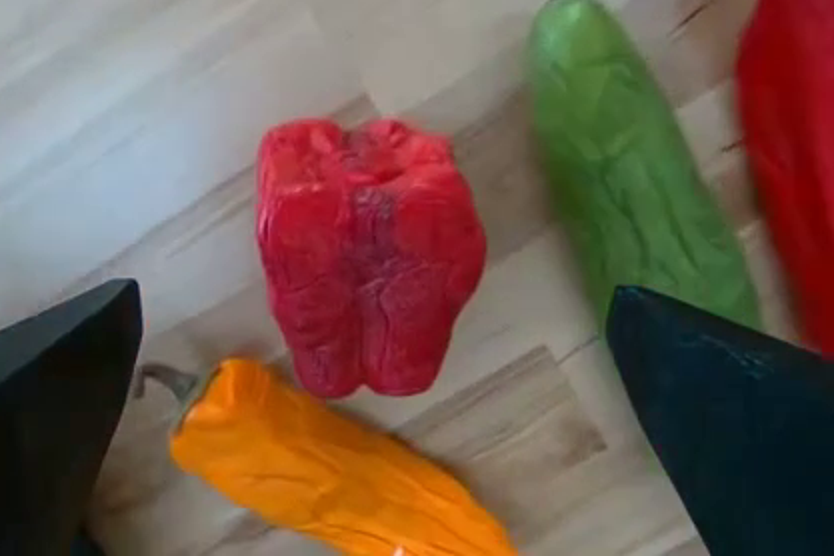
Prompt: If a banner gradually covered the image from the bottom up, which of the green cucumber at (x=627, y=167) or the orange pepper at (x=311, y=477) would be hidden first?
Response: The orange pepper.

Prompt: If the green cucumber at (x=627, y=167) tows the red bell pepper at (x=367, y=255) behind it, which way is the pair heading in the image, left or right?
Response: Right.

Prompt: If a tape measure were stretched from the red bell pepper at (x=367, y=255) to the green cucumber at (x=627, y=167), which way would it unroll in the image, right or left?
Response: Right.

